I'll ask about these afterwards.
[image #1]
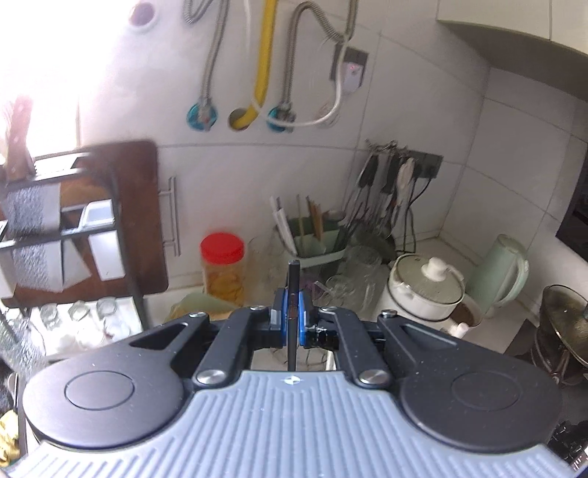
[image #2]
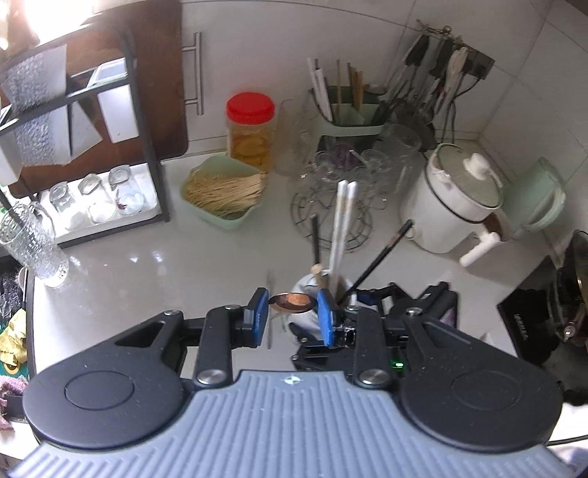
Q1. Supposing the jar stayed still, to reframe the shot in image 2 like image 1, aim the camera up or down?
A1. up

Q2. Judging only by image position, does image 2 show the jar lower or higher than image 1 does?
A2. higher

